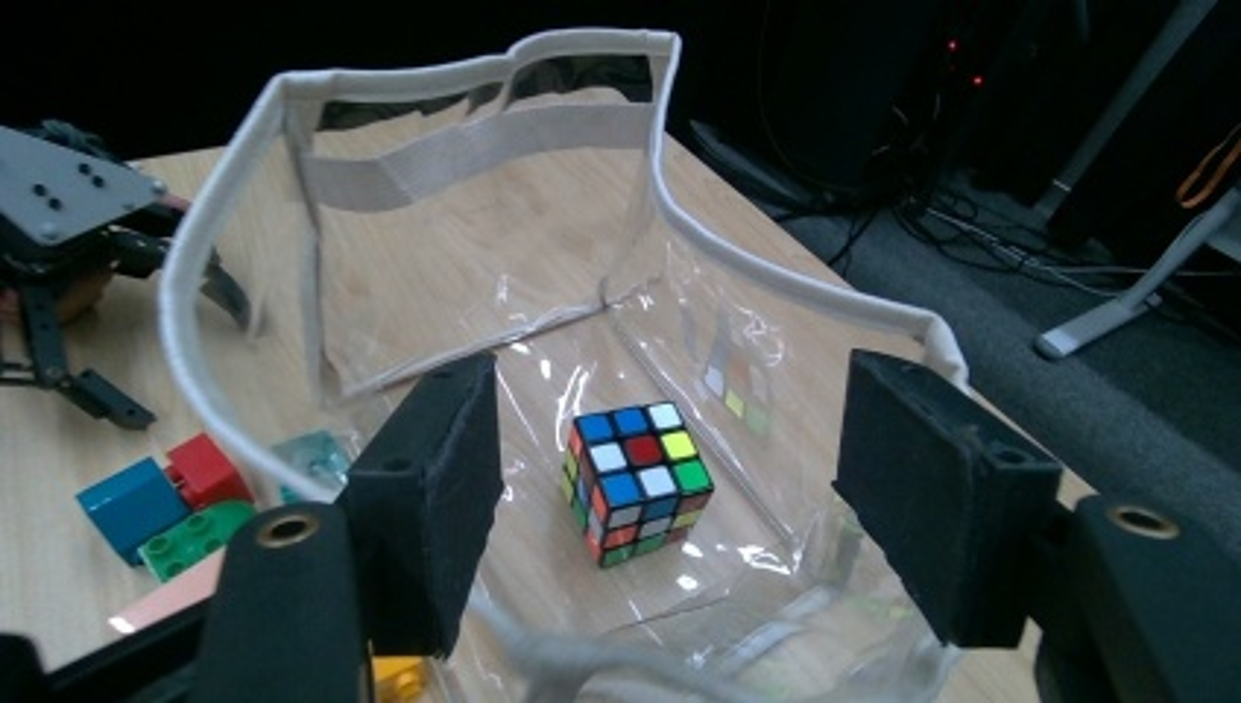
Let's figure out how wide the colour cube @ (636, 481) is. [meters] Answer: Approx. 0.072 m
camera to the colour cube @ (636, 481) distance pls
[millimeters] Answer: Approx. 302 mm
